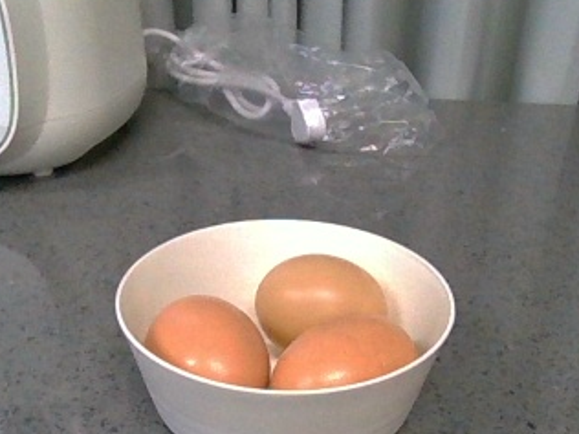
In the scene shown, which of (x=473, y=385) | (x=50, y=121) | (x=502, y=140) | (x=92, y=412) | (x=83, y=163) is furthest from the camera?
(x=502, y=140)

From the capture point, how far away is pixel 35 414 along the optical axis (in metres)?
0.263

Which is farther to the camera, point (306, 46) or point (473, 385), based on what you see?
point (306, 46)

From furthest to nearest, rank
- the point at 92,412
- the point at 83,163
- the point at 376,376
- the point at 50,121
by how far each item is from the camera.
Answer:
the point at 83,163 > the point at 50,121 > the point at 92,412 > the point at 376,376

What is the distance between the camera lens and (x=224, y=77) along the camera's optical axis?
62.4cm

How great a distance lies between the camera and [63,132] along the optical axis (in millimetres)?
451

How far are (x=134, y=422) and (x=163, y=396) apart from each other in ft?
0.130

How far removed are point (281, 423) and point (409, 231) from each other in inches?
8.99

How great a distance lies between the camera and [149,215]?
16.94 inches

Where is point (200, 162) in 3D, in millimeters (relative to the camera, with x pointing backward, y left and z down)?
(-517, 62, -37)

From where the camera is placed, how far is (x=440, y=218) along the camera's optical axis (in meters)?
0.440

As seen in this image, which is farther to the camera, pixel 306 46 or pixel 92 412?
pixel 306 46

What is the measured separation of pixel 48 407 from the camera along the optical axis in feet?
0.875

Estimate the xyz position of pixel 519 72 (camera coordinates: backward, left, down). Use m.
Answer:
(-0.697, -0.212, -0.132)

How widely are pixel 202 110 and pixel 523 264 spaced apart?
1.074 feet

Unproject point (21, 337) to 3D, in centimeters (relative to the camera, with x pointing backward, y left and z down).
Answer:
(-30.9, 11.6, 5.2)

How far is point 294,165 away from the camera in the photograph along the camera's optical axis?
514mm

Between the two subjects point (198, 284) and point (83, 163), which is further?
point (83, 163)

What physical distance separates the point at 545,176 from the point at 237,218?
22.2 cm

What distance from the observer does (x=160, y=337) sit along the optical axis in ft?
0.805

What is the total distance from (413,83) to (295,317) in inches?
12.87

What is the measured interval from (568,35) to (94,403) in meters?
0.557

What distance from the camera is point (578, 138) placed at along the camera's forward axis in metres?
0.587
